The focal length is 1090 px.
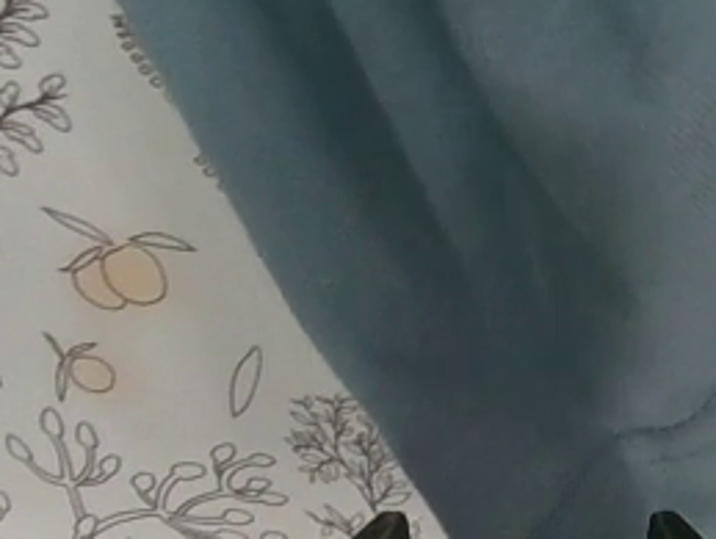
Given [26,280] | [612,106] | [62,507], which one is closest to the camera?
[612,106]

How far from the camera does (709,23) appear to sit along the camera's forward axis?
115mm

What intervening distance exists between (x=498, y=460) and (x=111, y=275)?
2.34 inches

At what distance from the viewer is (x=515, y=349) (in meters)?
0.146

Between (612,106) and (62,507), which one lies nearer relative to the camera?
(612,106)

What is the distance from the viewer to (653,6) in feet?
0.380

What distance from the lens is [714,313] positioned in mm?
135

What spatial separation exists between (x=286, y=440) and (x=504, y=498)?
0.112 ft

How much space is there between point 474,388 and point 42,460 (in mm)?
72

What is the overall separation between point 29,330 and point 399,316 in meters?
0.055

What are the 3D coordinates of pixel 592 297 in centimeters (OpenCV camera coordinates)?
(3.0, 0.3, 13.8)

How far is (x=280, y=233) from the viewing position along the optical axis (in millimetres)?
143

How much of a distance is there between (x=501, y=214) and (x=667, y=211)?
0.021 meters

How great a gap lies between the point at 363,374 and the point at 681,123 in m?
0.056

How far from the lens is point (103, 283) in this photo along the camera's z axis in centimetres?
15.7

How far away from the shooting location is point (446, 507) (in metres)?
0.162

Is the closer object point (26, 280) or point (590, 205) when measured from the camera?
point (590, 205)

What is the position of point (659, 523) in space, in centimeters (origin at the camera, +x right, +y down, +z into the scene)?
(3.8, 3.2, 13.0)

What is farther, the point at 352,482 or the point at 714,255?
the point at 352,482

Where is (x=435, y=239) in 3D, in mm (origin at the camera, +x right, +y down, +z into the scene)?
(10, -4, 140)

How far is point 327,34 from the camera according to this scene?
0.130 metres

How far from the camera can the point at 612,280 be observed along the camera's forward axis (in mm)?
135

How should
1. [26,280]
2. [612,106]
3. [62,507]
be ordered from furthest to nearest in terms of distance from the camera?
[62,507] > [26,280] > [612,106]
